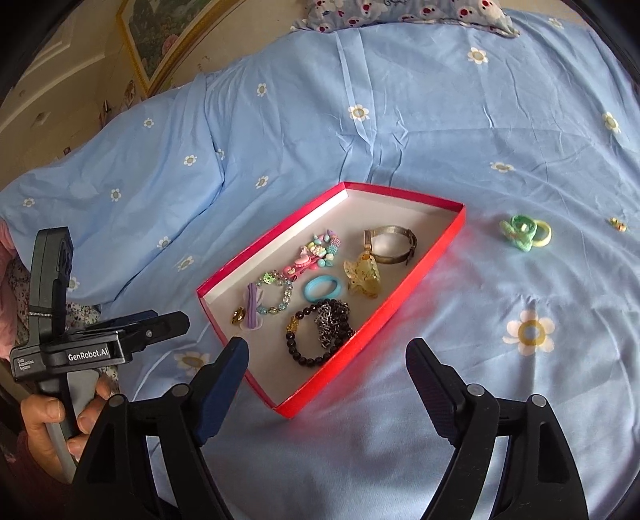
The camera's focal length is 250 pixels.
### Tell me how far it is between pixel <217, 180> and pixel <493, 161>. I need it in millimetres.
My estimate is 805 millimetres.

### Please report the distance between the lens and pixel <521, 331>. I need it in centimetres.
That's 14.3 centimetres.

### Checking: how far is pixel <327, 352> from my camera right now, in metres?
It's 0.197 metres away.

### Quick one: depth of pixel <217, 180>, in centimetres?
Pixel <217, 180> sits about 75.3 centimetres away.

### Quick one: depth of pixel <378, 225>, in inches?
It's roughly 12.3 inches from the lens.

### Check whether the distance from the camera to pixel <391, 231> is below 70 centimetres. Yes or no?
yes

